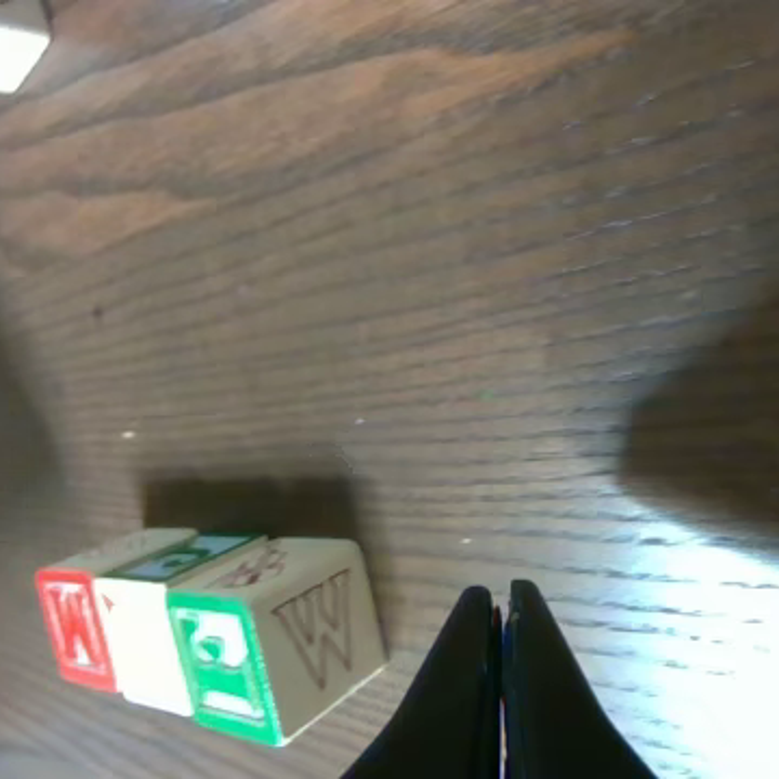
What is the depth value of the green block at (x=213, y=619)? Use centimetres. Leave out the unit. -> 13.5
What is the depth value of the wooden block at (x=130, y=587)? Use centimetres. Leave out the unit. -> 15.1
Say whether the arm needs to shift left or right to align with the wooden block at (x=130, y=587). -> left
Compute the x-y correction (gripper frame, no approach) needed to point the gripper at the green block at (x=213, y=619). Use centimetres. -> left: 5.3 / down: 2.6
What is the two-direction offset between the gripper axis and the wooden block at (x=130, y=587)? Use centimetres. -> left: 7.7 / down: 3.1
